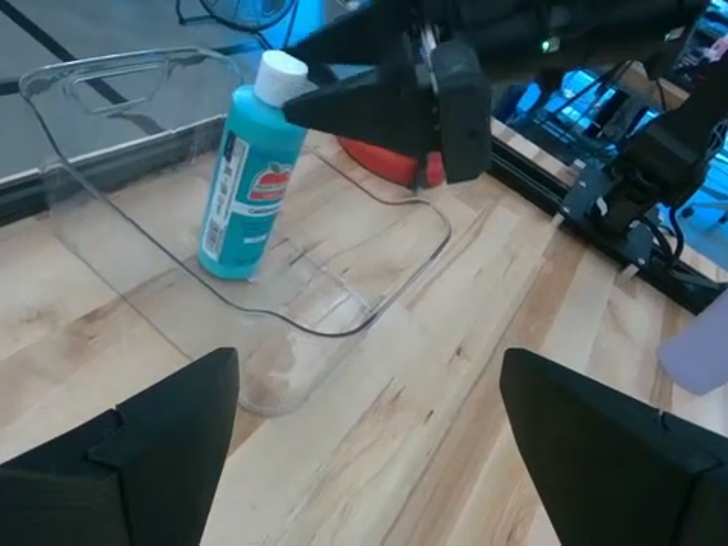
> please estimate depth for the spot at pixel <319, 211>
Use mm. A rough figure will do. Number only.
480
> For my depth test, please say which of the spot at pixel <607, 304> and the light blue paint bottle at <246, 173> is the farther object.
spot at pixel <607, 304>
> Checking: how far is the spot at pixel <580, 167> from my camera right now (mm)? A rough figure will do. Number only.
790
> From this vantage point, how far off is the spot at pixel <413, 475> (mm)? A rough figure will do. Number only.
324
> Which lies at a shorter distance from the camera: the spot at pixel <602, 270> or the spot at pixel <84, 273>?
spot at pixel <84, 273>
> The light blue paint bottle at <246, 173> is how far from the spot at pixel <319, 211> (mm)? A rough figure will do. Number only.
177
